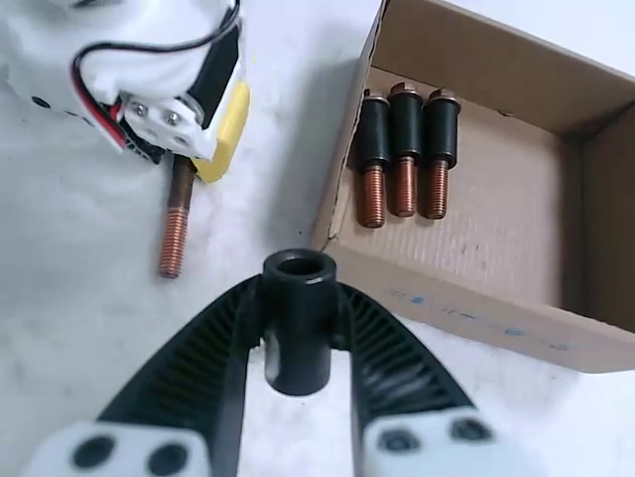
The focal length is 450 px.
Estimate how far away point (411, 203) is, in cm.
21.4
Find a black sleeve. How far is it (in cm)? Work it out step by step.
Pixel: (298, 338)
Edge pixels: (300, 248), (300, 396)
Apparent size = 396 − 248 = 148 px
Physical size ≈ 4.1 cm
Depth = focal length × physical size / apparent size = 450 × 4.1 / 148 = 12.5 cm
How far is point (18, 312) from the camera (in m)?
0.17
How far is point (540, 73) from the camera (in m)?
0.24
